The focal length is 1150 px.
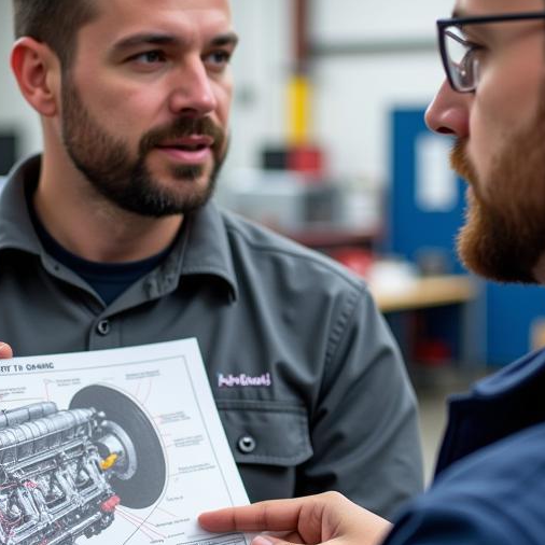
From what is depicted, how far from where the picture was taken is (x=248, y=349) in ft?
5.39

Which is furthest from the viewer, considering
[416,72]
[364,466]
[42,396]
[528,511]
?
[416,72]

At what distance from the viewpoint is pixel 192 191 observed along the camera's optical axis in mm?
1729

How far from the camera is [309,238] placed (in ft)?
28.2

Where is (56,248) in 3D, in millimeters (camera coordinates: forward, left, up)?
(1736, 322, 36)

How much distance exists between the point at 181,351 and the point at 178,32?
582 mm

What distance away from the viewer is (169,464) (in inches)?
51.9

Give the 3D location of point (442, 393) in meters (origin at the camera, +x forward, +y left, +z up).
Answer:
(8.25, -1.22, -0.87)

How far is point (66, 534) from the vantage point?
47.7 inches

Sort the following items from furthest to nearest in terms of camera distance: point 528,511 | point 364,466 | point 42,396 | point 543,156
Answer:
point 364,466
point 42,396
point 543,156
point 528,511

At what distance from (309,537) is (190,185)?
0.62 m

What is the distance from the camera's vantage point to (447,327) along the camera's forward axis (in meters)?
8.68

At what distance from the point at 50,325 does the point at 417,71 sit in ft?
28.9

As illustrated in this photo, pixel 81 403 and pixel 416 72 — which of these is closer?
pixel 81 403

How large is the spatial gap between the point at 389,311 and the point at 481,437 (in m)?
6.81

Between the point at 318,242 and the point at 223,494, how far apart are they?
7379mm

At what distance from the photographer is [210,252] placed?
1696 mm

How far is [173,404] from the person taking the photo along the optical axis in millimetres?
1368

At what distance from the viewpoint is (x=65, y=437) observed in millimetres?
1280

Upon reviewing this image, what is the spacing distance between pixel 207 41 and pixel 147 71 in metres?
0.11

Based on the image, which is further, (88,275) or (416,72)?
(416,72)

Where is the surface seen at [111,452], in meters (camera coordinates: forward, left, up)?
(1.30, 0.18, -0.20)

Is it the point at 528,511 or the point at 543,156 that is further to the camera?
the point at 543,156
